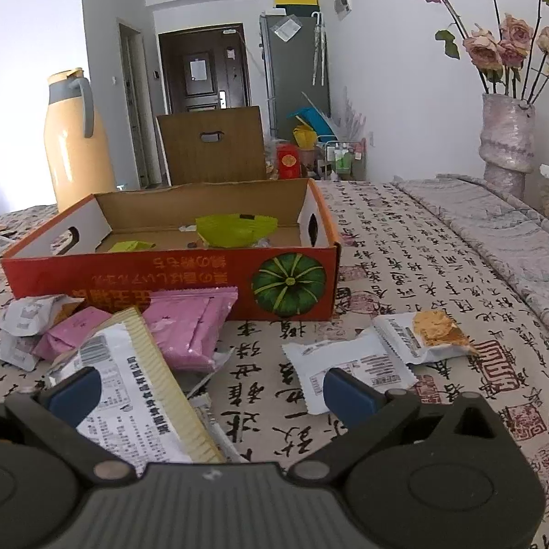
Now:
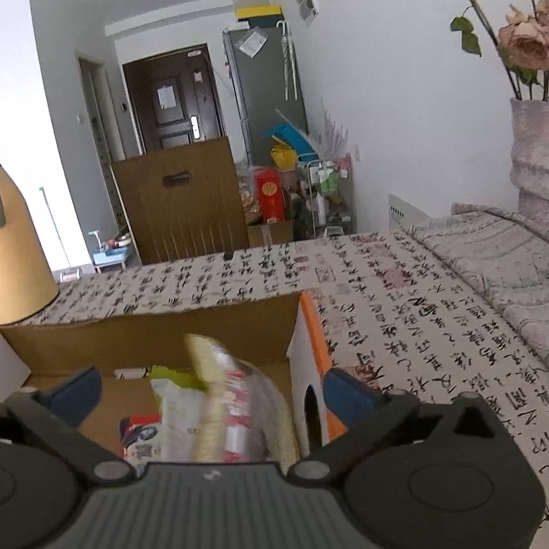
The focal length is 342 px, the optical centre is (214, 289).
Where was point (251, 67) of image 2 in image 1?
[283, 51]
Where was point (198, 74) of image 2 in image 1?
[231, 51]
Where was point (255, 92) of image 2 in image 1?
[284, 74]
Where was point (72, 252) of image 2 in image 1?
hidden
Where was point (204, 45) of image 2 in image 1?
[240, 25]
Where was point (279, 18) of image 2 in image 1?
[315, 8]
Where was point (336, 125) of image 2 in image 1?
[356, 113]
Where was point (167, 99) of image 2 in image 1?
[199, 71]
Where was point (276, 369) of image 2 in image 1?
[289, 230]
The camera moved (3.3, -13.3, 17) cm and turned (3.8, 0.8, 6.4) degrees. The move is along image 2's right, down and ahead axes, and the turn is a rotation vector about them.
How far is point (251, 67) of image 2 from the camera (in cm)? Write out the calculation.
Match in image 1: (283, 51)
Lens distortion: too large to triangulate
Depth ≈ 240.0 cm
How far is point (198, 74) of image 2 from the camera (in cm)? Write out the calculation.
Match in image 1: (231, 51)
Lens distortion: too large to triangulate
Depth ≈ 392.7 cm
